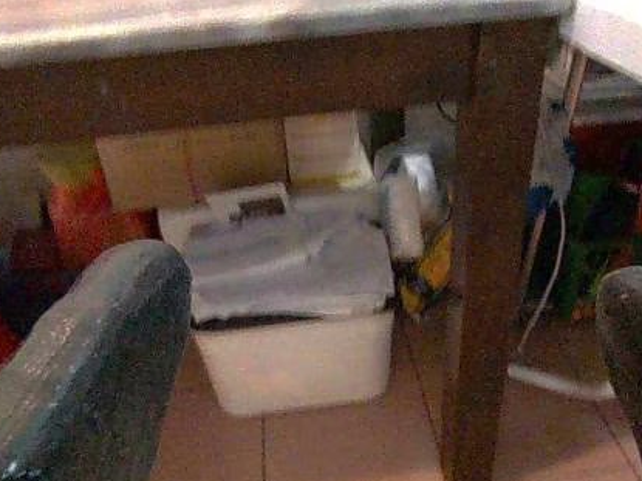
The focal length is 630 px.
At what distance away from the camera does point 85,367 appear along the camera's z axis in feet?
0.221

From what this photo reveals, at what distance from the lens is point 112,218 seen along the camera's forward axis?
111.9cm

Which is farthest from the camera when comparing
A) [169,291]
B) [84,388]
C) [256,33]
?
[256,33]

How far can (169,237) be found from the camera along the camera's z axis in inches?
42.85

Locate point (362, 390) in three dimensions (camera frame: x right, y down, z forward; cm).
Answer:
(7.0, 24.8, 104.2)

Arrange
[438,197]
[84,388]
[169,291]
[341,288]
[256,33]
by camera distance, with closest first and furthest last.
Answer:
[84,388]
[169,291]
[256,33]
[341,288]
[438,197]

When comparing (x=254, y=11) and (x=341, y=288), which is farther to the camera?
(x=341, y=288)

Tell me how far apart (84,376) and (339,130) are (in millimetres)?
1031

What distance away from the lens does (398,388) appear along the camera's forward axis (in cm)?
108.0

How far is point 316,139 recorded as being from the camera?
107.8 cm

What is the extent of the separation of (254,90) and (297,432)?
0.672 m

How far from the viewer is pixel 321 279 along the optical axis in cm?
94.1

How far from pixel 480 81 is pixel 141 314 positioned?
1.600ft

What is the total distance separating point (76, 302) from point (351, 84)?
1.507 feet

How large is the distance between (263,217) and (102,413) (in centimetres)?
99.3

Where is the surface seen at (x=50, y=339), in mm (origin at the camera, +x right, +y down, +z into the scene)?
(-30, 11, 71)

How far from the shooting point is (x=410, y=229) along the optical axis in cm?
105.6

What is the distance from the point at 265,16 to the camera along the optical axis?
1.520 ft

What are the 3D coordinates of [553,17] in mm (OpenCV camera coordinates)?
(183, -176, 489)

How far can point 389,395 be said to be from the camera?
3.518 ft

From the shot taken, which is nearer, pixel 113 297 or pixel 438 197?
pixel 113 297

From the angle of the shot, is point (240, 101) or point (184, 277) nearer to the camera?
point (184, 277)

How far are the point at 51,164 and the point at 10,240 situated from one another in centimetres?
22.0
